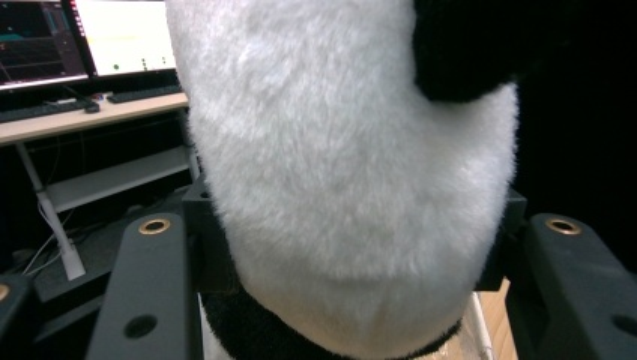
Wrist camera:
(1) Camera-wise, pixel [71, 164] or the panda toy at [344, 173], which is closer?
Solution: the panda toy at [344, 173]
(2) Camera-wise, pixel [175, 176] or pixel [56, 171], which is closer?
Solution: pixel [56, 171]
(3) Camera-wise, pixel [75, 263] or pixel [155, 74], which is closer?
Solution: pixel [75, 263]
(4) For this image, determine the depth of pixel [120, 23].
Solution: 1.64 metres
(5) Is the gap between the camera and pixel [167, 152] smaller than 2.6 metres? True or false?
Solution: true
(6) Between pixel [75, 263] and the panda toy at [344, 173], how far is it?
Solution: 1.93 metres
